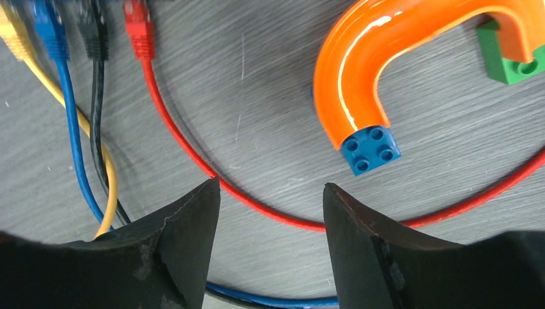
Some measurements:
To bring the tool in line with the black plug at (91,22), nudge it left.
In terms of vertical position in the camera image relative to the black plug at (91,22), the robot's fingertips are further down.
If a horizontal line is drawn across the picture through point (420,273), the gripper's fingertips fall above it.
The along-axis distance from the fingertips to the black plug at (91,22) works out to 8.1 cm.
